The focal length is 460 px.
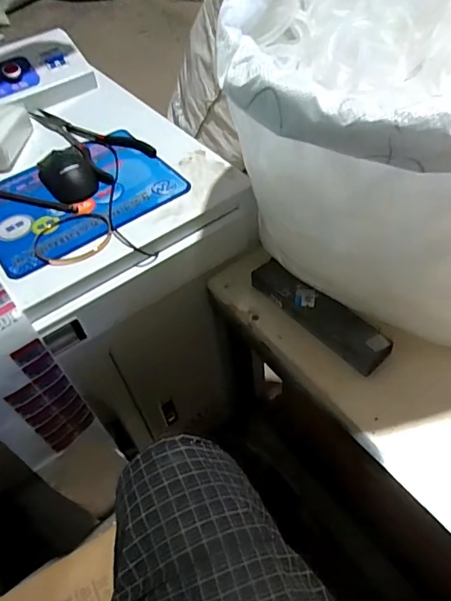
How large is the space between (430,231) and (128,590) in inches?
16.03

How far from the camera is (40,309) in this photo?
0.52 meters

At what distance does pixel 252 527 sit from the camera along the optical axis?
0.42 meters

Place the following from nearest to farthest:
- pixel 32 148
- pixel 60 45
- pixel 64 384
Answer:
pixel 64 384, pixel 32 148, pixel 60 45

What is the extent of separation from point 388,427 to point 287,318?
176 millimetres

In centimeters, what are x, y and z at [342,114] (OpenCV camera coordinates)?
(8.0, -12.7, 31.6)

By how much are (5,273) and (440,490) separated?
52.9 centimetres

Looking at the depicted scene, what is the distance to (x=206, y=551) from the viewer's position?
399 mm

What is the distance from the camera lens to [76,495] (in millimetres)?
721

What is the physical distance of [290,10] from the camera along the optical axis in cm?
47.9

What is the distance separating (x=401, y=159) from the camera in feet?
1.06

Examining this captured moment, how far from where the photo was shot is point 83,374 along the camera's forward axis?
2.010 feet

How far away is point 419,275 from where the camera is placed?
445 millimetres

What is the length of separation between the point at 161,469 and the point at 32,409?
0.22 m

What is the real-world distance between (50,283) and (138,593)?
32.8 centimetres

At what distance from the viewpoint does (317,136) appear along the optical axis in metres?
0.34

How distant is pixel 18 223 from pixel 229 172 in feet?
0.93

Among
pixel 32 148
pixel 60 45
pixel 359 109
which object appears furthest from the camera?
pixel 60 45

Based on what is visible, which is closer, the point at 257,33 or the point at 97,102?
the point at 257,33

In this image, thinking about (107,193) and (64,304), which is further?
(107,193)

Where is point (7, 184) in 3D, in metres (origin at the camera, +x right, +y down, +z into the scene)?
(-0.307, -0.162, 0.648)

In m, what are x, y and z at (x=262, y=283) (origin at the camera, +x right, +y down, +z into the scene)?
(0.050, -0.023, 0.628)

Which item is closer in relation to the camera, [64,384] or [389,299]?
[389,299]
